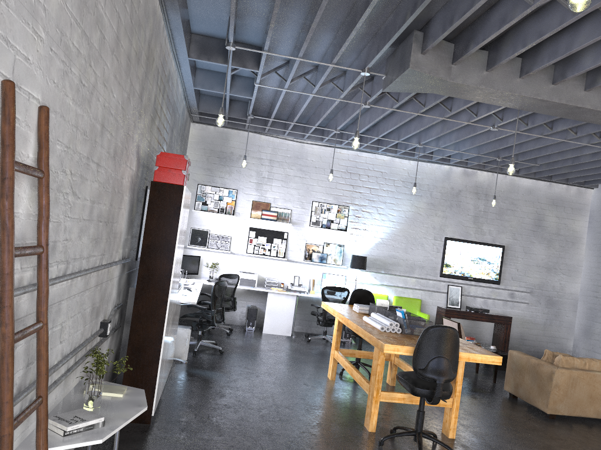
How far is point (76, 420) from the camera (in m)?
2.823
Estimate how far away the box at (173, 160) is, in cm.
453.3
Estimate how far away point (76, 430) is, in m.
2.829
